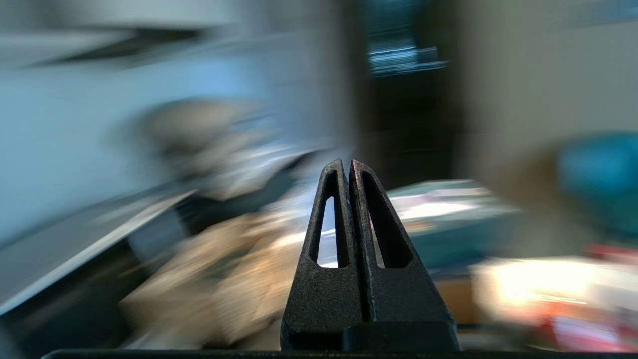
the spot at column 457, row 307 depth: 24.9 inches
